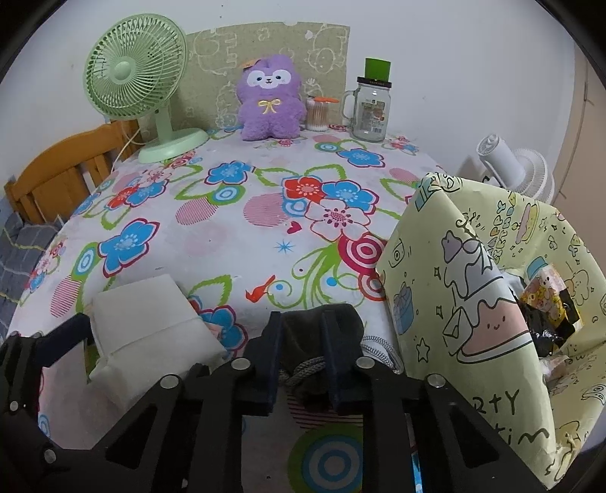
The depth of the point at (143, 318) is 4.2 inches.
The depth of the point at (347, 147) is 15.7 inches.
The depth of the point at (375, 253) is 8.2 inches.
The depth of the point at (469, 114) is 18.7 inches.
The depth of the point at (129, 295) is 4.6 inches.
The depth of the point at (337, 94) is 18.7 inches.
